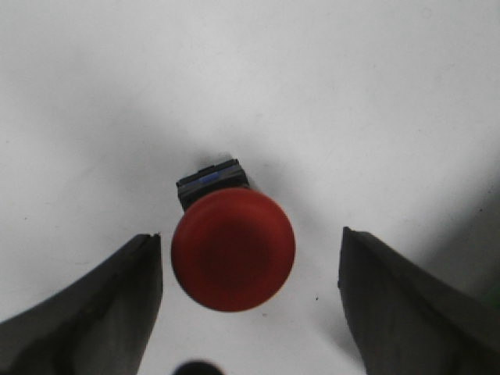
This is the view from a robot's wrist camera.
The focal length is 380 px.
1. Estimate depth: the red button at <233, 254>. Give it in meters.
0.117 m
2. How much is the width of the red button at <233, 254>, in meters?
0.038 m
